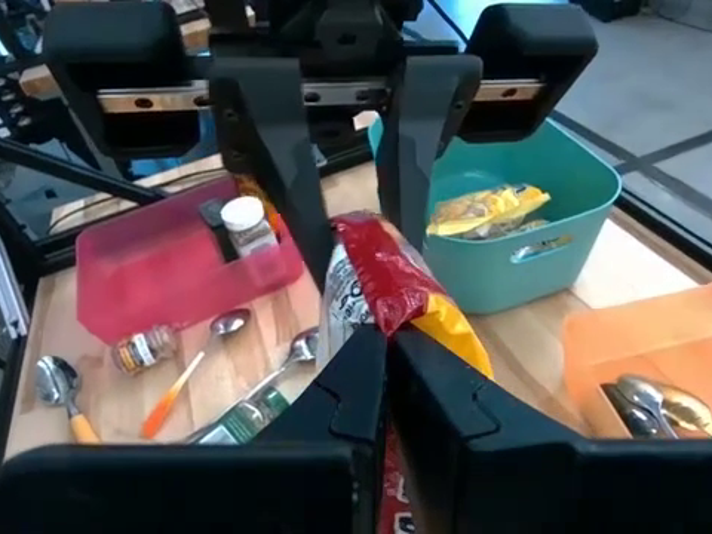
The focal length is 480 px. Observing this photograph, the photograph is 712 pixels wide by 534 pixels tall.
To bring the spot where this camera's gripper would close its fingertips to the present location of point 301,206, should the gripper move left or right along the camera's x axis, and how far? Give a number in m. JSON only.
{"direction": "left", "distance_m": 0.026}

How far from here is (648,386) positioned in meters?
0.404

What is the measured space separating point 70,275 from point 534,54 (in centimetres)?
68.2

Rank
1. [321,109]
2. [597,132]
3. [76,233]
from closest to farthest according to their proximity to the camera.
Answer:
[321,109] < [76,233] < [597,132]

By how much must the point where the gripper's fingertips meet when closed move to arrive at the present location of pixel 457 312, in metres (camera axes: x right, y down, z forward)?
(0.014, -0.008, 0.001)

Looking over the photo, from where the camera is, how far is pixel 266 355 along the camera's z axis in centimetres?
51.1

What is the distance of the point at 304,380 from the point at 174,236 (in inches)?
12.66

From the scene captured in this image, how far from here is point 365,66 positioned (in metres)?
0.180

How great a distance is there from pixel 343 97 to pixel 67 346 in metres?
0.531

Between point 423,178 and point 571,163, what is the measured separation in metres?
0.399

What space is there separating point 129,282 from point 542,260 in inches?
19.86

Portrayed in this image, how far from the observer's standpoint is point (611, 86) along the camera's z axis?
2.507 metres

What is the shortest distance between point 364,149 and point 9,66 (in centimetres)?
137.2

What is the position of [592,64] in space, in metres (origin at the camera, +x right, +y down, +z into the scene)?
(1.336, -1.145, 2.725)

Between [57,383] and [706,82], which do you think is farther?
[706,82]

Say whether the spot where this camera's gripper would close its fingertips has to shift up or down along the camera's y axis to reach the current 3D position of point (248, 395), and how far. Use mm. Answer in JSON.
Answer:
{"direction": "down", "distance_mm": 109}

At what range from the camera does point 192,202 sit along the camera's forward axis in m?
0.657

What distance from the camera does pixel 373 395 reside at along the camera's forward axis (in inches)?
2.77

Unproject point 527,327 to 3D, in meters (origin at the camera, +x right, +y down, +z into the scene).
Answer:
(0.171, 0.060, 0.485)

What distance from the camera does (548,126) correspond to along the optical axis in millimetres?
530

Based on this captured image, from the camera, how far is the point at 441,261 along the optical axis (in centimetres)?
45.5

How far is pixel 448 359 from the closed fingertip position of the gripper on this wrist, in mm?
27

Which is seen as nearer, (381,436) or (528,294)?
(381,436)

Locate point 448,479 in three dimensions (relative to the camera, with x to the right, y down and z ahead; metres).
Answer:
(0.013, 0.029, 0.067)

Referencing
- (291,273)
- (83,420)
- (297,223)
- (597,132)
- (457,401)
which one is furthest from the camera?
(597,132)

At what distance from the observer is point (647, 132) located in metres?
2.152
